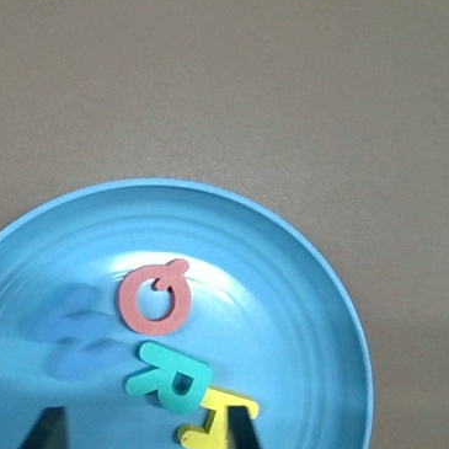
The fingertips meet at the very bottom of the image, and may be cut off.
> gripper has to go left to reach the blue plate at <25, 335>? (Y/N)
Y
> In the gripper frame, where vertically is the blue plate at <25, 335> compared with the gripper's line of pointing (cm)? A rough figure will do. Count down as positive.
-2
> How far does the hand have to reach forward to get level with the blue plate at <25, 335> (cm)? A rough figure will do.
4
